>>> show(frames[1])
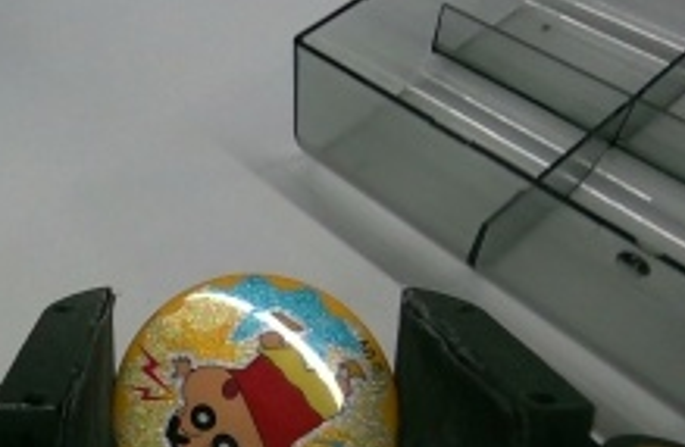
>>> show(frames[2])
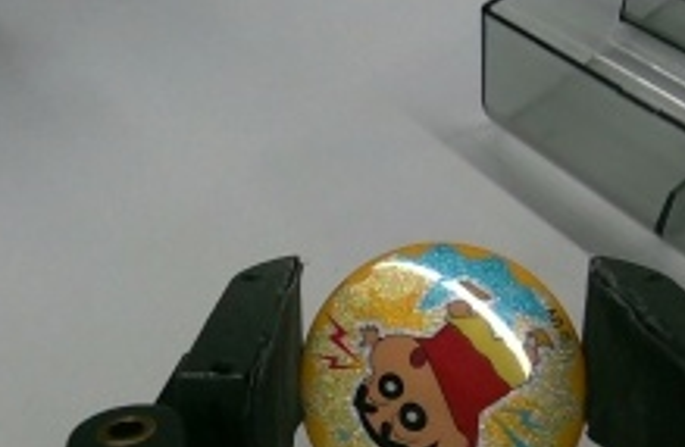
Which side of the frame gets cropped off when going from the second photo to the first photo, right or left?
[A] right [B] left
[B]
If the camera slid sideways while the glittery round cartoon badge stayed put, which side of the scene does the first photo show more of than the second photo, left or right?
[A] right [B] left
[A]
